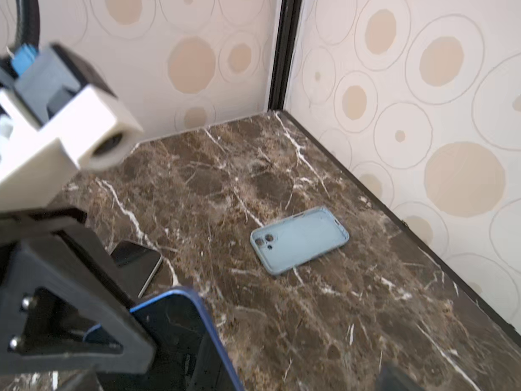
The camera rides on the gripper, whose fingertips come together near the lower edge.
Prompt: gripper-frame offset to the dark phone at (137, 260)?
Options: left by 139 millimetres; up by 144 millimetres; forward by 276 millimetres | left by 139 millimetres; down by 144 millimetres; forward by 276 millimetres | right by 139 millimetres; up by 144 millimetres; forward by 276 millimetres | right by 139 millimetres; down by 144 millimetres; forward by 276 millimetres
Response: left by 139 millimetres; down by 144 millimetres; forward by 276 millimetres

